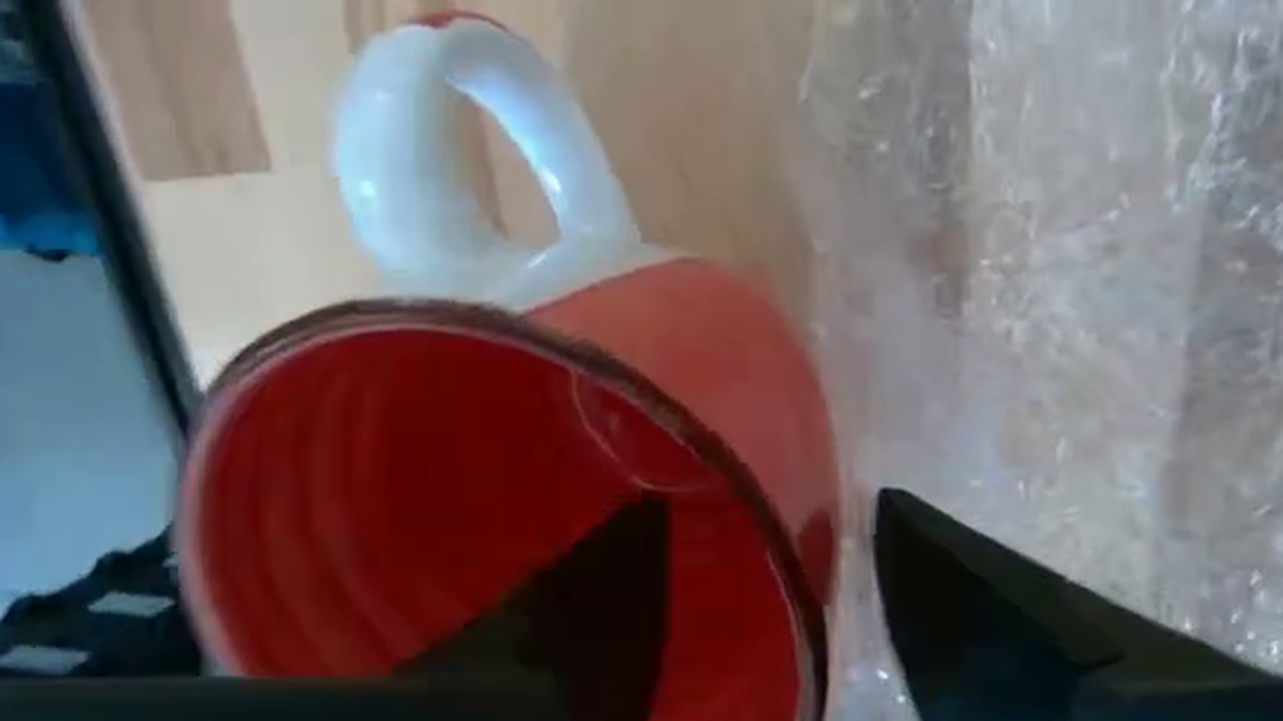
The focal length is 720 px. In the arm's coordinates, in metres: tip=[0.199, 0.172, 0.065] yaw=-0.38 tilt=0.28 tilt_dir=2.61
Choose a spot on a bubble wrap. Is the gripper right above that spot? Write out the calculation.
Bubble wrap: at (1110, 176)
Spot straight below the gripper: (836, 394)
Gap right in the picture ≈ 0.052 m
Gap up in the picture ≈ 0.050 m
Picture right, in the arm's axes = (cos(yaw), sin(yaw)) = (cos(-0.38), sin(-0.38)) = (0.929, -0.371)
Picture up, in the arm's axes = (-sin(yaw), cos(yaw)) = (0.371, 0.929)
Move = gap right × picture right + gap up × picture up = 0.052 × (0.929, -0.371) + 0.050 × (0.371, 0.929) = (0.067, 0.027) m
Goal = tip + move = (0.199, 0.172) + (0.067, 0.027) = (0.266, 0.199) m
Distance to move = √(0.067² + 0.027²) = 0.072 m
Lined up (within 0.02 m)? 0.072 ≥ 0.02, so no
